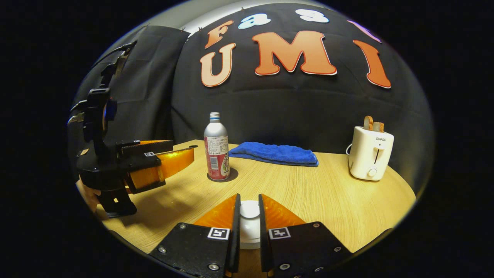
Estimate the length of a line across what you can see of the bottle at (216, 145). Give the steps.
Actual size ≈ 6.1 cm
Edges: (205, 147), (228, 145)
Size in pixels = √((228 − 205)² + (147 − 145)²) = 23 px
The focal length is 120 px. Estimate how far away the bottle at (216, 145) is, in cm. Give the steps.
Distance = focal length × actual size / size in pixels = 120 × 6.1 / 23 = 31.8 cm
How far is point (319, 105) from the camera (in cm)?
44.0
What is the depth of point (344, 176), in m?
0.294
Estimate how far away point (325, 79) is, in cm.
37.6
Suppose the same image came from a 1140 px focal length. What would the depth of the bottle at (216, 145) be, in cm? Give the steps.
Distance = focal length × actual size / size in pixels = 1140 × 6.1 / 23 = 302.3 cm
